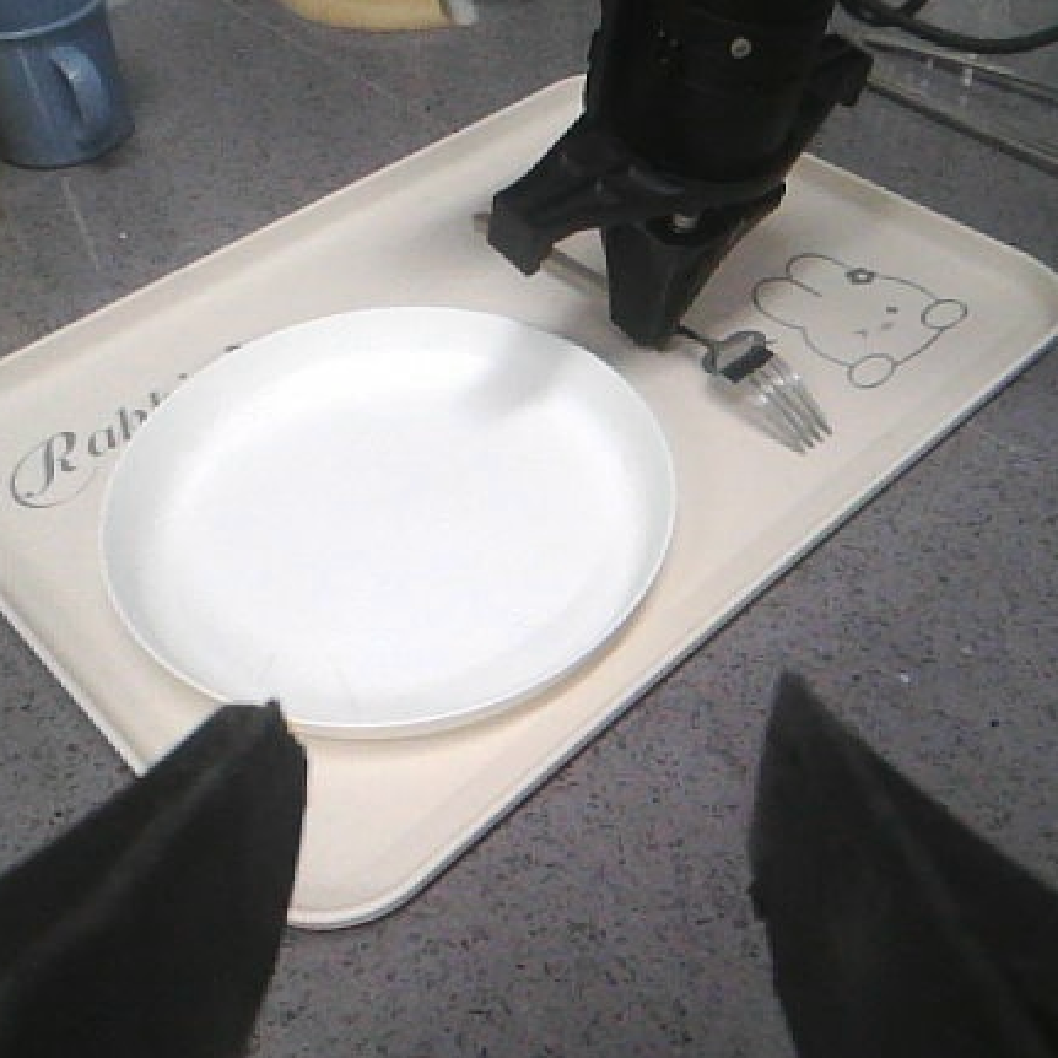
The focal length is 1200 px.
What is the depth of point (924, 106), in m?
0.577
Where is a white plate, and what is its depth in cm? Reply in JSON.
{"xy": [389, 519], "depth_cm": 40.2}
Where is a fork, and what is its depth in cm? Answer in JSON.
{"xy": [742, 359], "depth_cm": 43.5}
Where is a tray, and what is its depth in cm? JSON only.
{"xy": [907, 312], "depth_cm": 47.3}
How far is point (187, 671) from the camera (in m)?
0.350
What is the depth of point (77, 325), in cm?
46.3
